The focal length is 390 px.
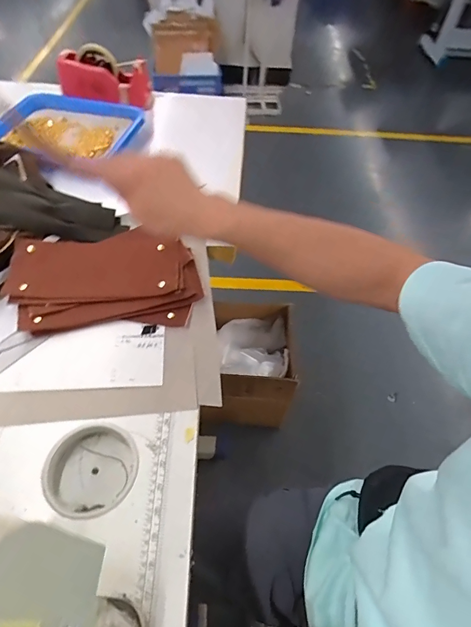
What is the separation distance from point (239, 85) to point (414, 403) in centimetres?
184.3

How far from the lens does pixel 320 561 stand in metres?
0.49

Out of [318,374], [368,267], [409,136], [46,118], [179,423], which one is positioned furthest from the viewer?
[409,136]

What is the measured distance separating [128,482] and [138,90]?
2.687 feet

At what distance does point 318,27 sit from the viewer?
2.10m

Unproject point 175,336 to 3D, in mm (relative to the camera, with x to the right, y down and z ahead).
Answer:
(-86, 32, 555)

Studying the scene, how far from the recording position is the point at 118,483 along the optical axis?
467mm

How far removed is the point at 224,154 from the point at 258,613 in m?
0.90

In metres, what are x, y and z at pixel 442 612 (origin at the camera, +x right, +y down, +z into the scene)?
(0.135, 0.195, 0.253)

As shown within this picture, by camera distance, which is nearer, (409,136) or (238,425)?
(238,425)

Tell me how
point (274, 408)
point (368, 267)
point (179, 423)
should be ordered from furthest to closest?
point (274, 408) > point (179, 423) > point (368, 267)

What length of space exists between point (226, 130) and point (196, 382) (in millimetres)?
628

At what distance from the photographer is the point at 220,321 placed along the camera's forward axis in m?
1.14

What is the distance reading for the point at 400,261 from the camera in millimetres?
408

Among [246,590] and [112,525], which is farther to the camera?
[246,590]

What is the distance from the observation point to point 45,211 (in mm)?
623

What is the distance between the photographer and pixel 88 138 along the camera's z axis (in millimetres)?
794

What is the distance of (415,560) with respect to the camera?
30.5 centimetres

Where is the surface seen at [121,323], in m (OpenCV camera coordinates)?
(-0.168, 0.015, 0.568)

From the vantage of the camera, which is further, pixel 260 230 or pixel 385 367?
pixel 385 367

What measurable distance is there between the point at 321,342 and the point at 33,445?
2.968 ft

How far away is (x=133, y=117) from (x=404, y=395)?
109.7 centimetres

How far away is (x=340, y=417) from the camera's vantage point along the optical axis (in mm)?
1309
